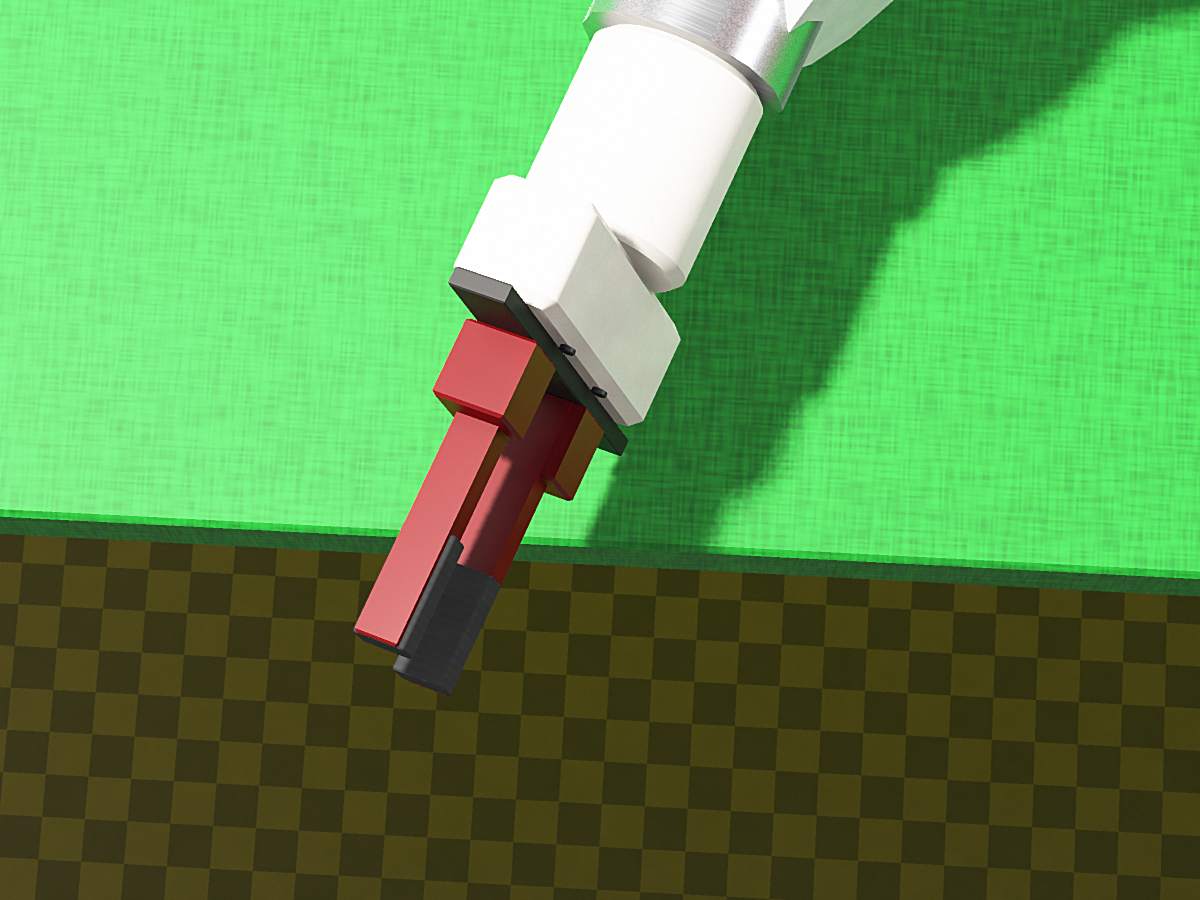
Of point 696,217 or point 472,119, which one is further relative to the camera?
point 472,119

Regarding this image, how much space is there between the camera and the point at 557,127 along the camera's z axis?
3.971ft

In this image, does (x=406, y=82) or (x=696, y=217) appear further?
(x=406, y=82)

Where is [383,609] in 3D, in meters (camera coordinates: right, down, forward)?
(-0.061, 0.045, 1.166)

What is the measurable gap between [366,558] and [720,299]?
0.955 metres

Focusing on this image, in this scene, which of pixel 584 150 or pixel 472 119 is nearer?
pixel 584 150

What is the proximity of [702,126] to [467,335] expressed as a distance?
0.309 ft

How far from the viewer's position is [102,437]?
1.298 m

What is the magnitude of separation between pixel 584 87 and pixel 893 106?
14.8cm

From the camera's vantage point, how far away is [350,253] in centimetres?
131.1

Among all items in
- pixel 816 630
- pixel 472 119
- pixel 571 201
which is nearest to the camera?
pixel 571 201

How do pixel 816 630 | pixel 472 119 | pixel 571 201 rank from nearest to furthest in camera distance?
1. pixel 571 201
2. pixel 472 119
3. pixel 816 630

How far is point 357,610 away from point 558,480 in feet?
3.374

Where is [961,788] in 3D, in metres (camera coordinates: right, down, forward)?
(0.192, 0.180, 2.206)

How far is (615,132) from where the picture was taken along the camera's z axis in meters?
1.196

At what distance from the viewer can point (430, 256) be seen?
131.0cm

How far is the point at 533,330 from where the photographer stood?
1.171 meters

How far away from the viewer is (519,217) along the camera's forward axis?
3.833 ft

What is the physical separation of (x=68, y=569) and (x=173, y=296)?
0.952 meters

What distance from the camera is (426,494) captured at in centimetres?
117.5

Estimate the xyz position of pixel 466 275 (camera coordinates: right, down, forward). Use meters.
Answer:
(-0.037, -0.049, 1.154)

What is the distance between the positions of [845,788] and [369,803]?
254mm

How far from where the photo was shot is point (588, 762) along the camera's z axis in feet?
7.258
